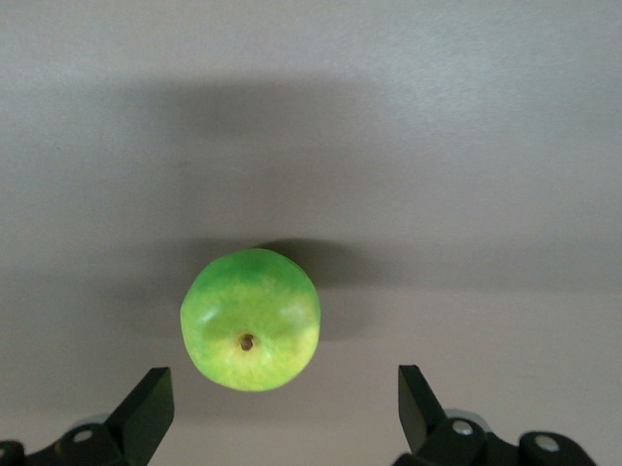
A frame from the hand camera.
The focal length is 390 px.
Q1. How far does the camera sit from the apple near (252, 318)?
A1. 20.0 cm

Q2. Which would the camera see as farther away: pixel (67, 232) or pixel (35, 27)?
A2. Pixel (67, 232)

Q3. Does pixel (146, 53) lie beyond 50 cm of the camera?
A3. No

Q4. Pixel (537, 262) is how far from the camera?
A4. 24.7 cm

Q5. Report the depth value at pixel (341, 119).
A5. 22.4 cm

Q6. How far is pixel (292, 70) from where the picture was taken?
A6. 21.7 cm

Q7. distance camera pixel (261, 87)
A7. 22.1 cm

